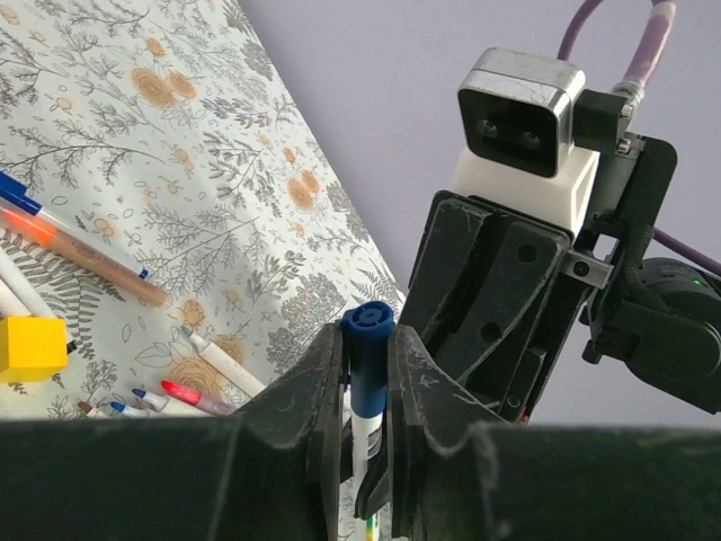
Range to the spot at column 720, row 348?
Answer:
229 mm
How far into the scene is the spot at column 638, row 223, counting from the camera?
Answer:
244 mm
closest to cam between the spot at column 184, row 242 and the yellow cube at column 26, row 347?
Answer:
the yellow cube at column 26, row 347
